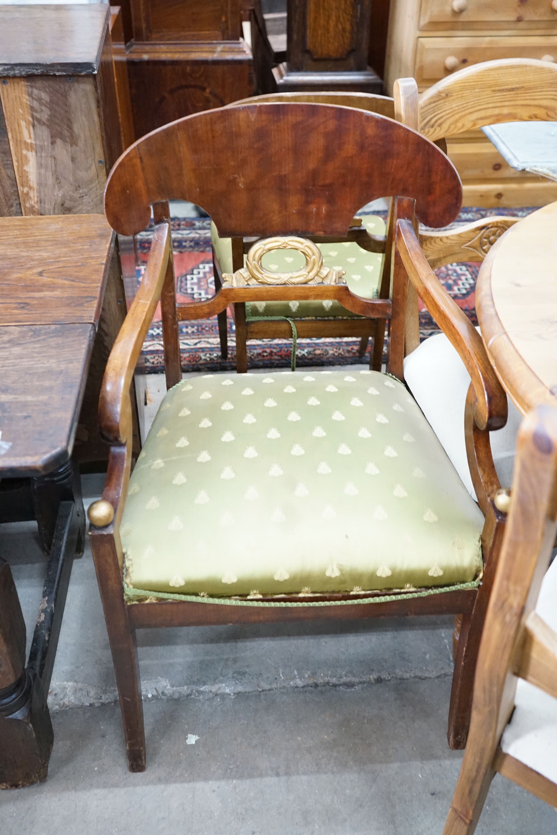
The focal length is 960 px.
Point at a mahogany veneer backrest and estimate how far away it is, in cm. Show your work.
Pixel: (280, 171)
Endpoints: (109, 176), (453, 166)
Span in the image = √((453 − 109)² + (176 − 166)²) = 344 px
True span ≈ 54.0 cm
Distance from the camera = focal length × true span ÷ span in the image = 960 × 54.0 ÷ 344 = 150.7 cm
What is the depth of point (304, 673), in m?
1.698
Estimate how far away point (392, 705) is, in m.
1.651
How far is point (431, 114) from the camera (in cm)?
170.4
